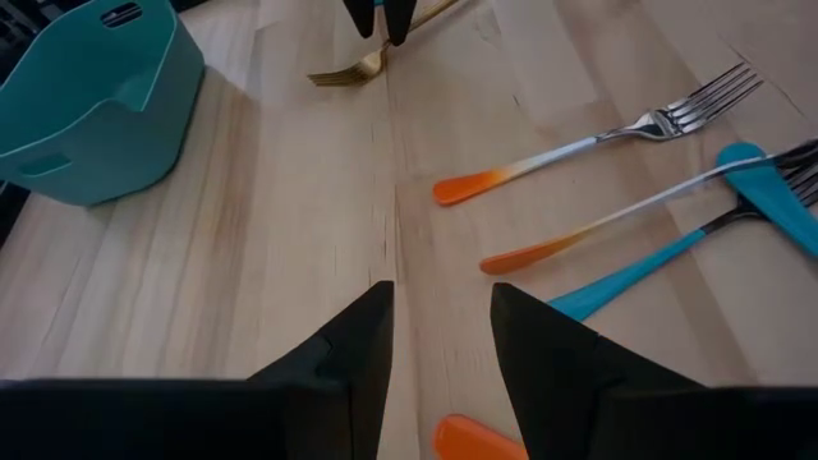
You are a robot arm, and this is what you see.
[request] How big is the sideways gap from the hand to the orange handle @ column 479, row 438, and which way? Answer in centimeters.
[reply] 1.9 centimetres to the right, more or less.
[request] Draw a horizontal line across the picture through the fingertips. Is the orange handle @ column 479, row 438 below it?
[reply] Yes.
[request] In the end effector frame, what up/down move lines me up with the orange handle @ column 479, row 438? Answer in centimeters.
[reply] Around 8.9 centimetres down, I think.
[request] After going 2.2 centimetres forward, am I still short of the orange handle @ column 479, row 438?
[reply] Yes
